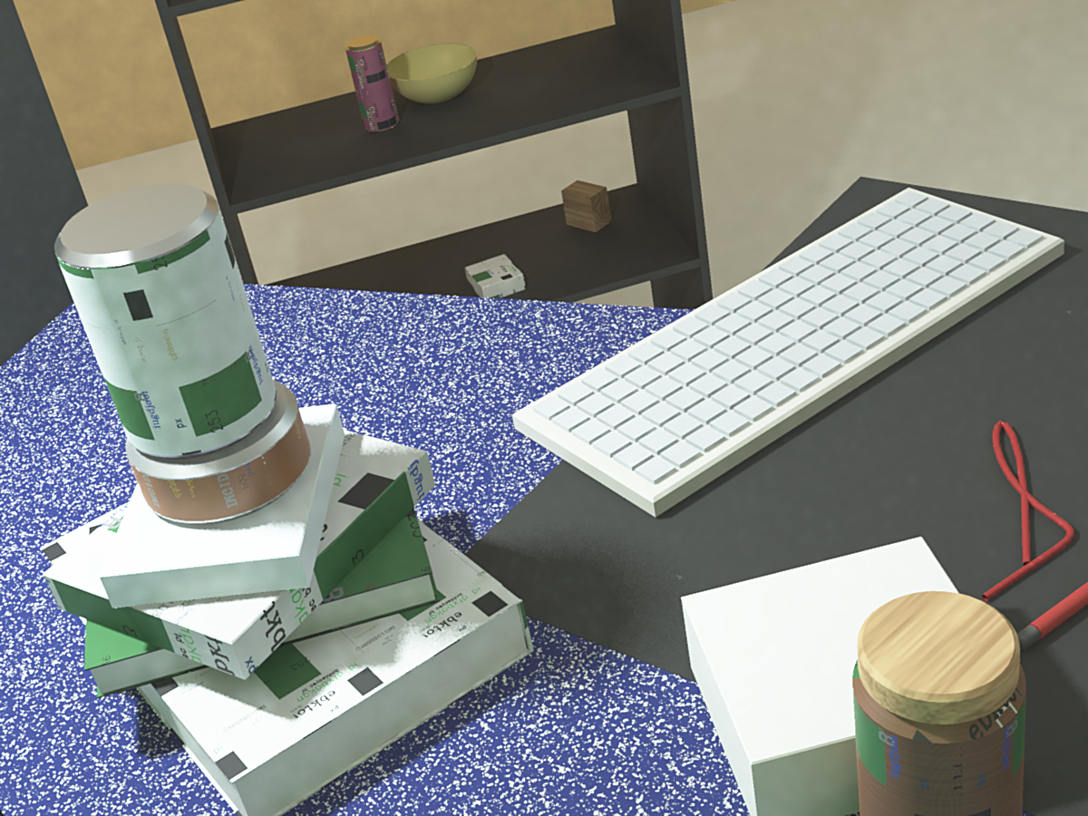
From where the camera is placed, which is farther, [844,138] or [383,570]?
[844,138]

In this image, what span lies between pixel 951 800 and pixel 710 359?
410mm

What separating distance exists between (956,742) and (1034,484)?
0.302m

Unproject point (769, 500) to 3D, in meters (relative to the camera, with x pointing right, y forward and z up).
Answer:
(0.124, 0.817, -0.051)

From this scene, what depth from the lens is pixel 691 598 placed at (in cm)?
69.2

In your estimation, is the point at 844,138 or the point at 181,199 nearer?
the point at 181,199

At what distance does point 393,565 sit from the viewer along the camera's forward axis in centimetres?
73.6

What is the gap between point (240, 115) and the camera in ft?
12.713

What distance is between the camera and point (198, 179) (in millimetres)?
3656

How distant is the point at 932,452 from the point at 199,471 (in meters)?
0.400

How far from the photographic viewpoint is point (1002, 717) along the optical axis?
0.528m

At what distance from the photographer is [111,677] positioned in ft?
2.351

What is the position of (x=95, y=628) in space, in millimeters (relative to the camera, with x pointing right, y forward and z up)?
(-221, 732, -109)

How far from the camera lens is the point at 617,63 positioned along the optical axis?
2.280 meters

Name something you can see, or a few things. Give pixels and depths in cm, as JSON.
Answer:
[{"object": "can", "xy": [168, 319], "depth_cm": 65.3}, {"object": "jar", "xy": [938, 709], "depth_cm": 51.9}]

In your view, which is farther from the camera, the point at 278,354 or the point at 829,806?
the point at 278,354

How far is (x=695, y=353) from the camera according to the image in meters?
0.919

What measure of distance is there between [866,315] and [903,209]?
0.137 m
